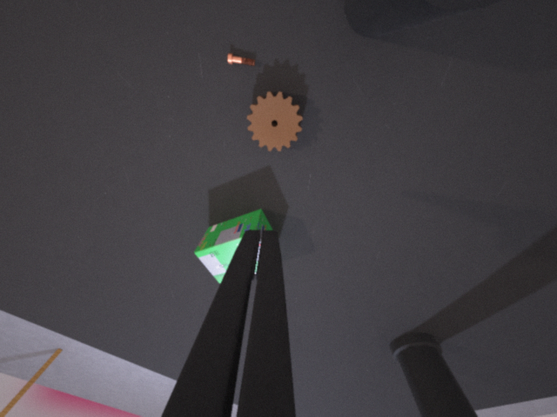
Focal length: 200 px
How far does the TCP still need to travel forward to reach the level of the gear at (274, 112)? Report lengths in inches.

4.4 in

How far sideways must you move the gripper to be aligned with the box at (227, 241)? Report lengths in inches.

left 1.9 in

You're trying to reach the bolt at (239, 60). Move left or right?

left

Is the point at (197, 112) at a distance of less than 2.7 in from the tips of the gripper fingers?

nope

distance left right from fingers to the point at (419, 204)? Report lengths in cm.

right 18.1 cm

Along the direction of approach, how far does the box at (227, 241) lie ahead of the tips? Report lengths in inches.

3.1 in

